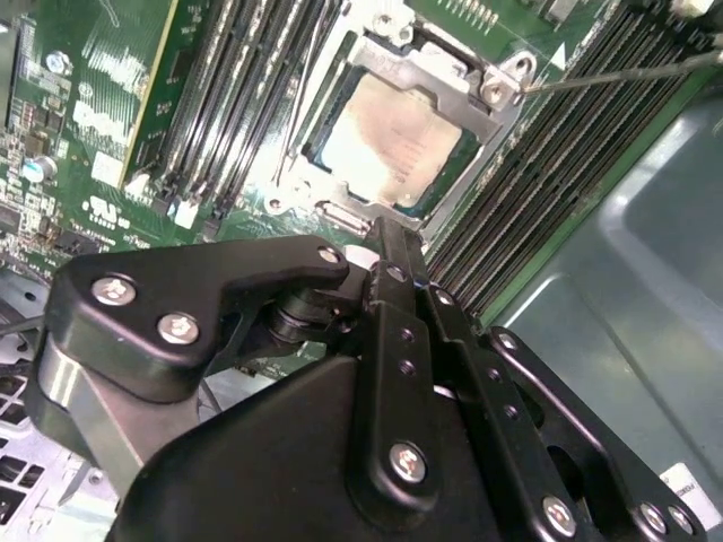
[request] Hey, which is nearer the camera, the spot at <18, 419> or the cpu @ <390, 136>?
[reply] The cpu @ <390, 136>.
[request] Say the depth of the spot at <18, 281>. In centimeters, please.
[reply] 23.1 centimeters.
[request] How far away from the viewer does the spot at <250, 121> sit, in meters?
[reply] 0.173 meters.
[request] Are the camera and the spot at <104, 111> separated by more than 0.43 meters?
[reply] No.
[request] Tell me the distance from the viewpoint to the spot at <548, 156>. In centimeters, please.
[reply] 17.8 centimeters.
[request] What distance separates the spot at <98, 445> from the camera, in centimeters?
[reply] 6.7 centimeters.
